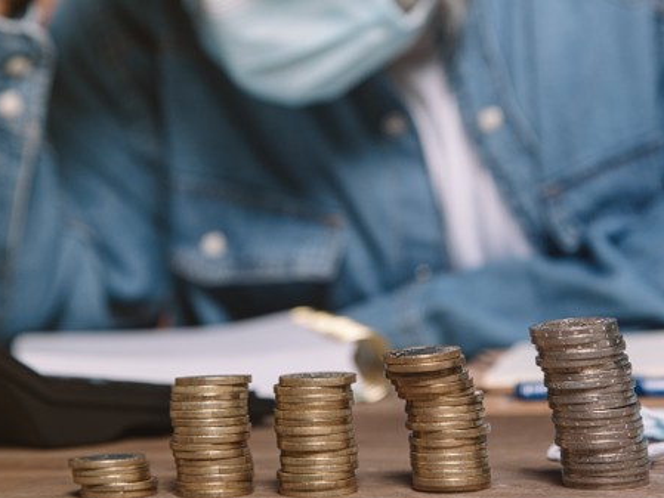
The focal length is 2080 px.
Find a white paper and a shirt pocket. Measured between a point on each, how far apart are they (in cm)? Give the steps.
White paper: pixel (190, 350), depth ≈ 108.1 cm
Shirt pocket: pixel (252, 237), depth ≈ 140.8 cm
Difference across the image ≈ 7.0 cm
Depth difference = 140.8 - 108.1 = 32.7 cm
Straight-line distance = √(difference across the image² + depth difference²) = √(7.0² + 32.7²) = 33.4 cm
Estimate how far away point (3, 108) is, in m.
1.299
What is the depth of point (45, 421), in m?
0.894
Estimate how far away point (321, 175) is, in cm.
140.8
